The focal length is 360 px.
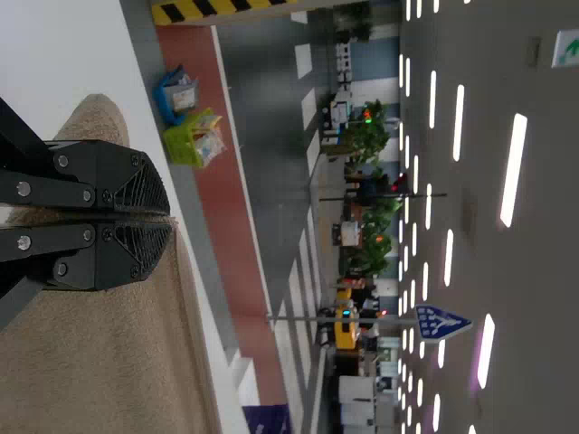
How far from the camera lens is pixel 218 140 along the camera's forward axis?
80.76 inches

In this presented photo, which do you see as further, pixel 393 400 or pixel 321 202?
pixel 393 400

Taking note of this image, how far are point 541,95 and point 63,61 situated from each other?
3943 millimetres

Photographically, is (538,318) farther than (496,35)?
No

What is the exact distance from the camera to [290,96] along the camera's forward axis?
555.0cm

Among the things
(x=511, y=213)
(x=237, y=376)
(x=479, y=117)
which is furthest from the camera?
(x=479, y=117)

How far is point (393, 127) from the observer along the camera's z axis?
1230.6 cm

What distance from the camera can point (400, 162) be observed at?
12.512 meters

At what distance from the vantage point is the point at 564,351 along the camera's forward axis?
308.0 centimetres

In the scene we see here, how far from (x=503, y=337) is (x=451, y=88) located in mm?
4402

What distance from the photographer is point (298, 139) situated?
599.8cm

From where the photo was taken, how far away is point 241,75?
336.1 cm

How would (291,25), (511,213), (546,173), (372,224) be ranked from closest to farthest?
(546,173) < (511,213) < (291,25) < (372,224)

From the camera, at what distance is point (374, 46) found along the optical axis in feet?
42.637

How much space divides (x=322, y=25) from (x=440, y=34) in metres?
4.019

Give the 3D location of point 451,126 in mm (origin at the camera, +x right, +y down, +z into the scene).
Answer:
(3044, -1636, 6602)

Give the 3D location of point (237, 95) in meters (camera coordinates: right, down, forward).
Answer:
(-0.467, -1.076, 3.227)

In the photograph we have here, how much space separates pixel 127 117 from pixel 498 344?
5.436m

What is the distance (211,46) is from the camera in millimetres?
2705

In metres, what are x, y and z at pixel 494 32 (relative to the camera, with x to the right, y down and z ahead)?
(2.522, -2.231, 4.315)

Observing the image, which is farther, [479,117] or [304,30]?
[304,30]

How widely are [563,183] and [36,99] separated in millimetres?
3639

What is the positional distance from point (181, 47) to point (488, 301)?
16.245 feet
